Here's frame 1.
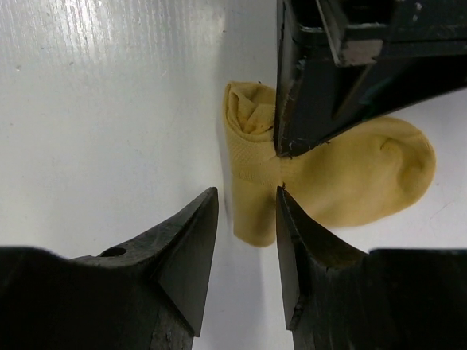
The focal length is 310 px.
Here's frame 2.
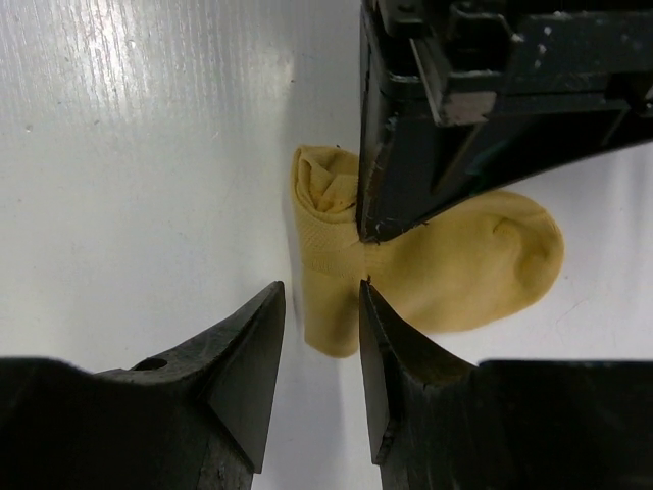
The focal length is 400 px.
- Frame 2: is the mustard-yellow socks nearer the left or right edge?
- Right
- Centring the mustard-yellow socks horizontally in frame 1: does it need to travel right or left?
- Left
